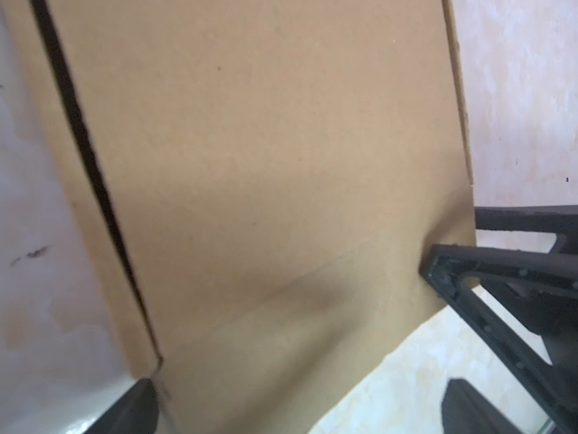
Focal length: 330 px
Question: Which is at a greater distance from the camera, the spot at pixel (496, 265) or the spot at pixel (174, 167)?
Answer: the spot at pixel (496, 265)

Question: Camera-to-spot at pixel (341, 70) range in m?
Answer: 0.108 m

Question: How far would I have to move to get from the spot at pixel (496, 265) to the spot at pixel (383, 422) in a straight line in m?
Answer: 0.125 m

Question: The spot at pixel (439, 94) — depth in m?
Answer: 0.137 m

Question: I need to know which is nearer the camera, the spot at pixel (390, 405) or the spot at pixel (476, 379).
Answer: the spot at pixel (390, 405)

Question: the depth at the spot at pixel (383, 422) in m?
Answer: 0.200 m

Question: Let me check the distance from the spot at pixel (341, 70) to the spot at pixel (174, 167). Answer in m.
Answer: 0.062 m

